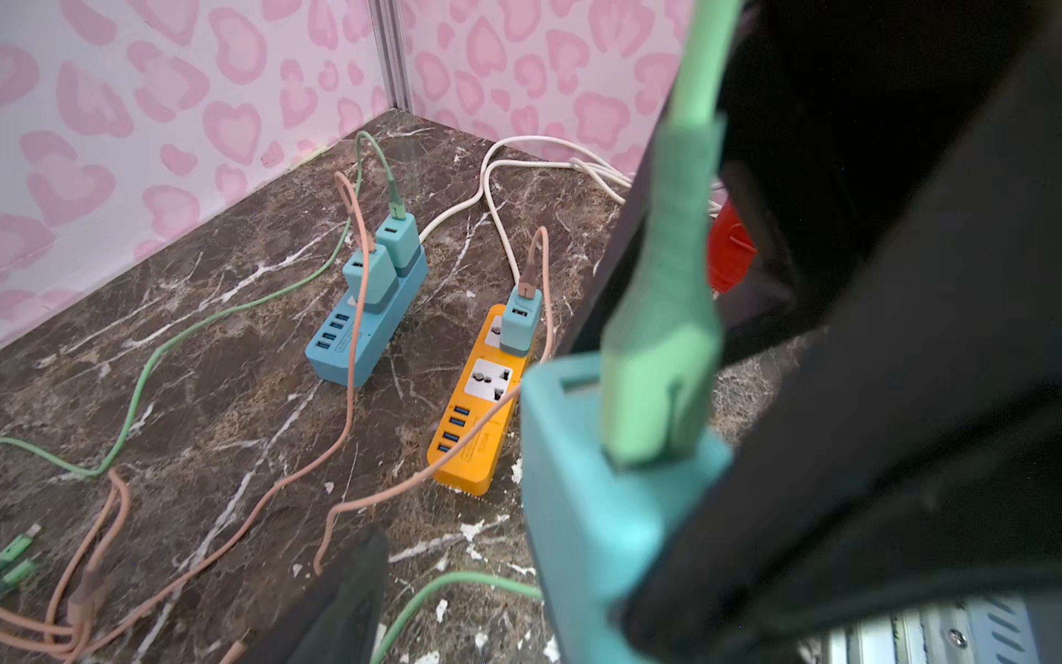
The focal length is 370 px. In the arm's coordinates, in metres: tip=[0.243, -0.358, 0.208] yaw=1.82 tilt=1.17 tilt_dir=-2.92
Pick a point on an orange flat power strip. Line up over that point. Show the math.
Orange flat power strip: pixel (480, 452)
Where the gripper would land: (502, 615)
Error right in the image ≈ -0.020 m
Error up in the image ≈ 0.091 m
Image right, in the arm's axes = (cos(yaw), sin(yaw)) = (cos(1.82), sin(1.82)) = (-0.247, 0.969)
Image up, in the arm's axes = (-sin(yaw), cos(yaw)) = (-0.969, -0.247)
Move = error right · image right + error up · image up = -0.020 · (-0.247, 0.969) + 0.091 · (-0.969, -0.247) = (-0.083, -0.042) m
Goal = tip + move = (0.243, -0.358) + (-0.083, -0.042) = (0.160, -0.400) m
Distance to move = √((-0.083)² + (-0.042)²) = 0.093 m
Lined up before moving (within 0.02 m)? 0.093 ≥ 0.02, so no
